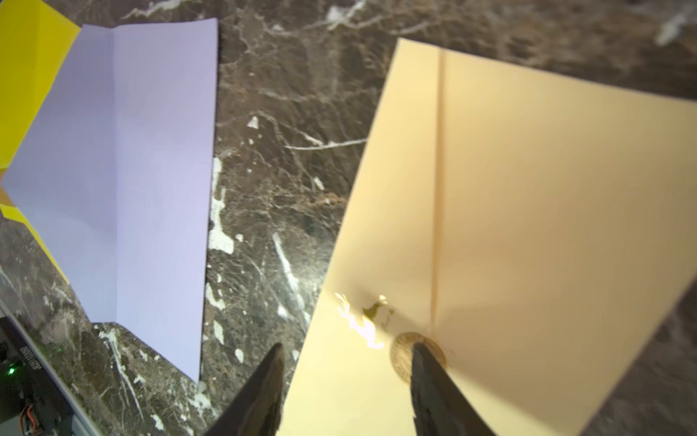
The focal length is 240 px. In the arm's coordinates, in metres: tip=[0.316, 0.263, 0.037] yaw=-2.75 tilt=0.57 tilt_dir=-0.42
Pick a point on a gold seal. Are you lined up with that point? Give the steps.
Gold seal: at (401, 354)
Going straight down, the gripper lands at: (366, 330)
Offset right in the image ≈ 0.017 m
Offset up in the image ≈ -0.007 m
Image right, in the arm's axes = (cos(yaw), sin(yaw)) = (cos(-2.75), sin(-2.75)) = (-0.924, -0.382)
Image up, in the arm's axes = (-sin(yaw), cos(yaw)) = (0.382, -0.924)
Move = offset right * image right + offset up * image up = 0.017 * (-0.924, -0.382) + (-0.007) * (0.382, -0.924) = (-0.018, 0.000) m
Goal = tip + move = (0.316, 0.263) + (-0.018, 0.000) = (0.298, 0.263) m
Distance to move = sqrt((-0.018)^2 + 0.000^2) = 0.018 m
Lined up (within 0.02 m)? 0.018 < 0.02, so yes
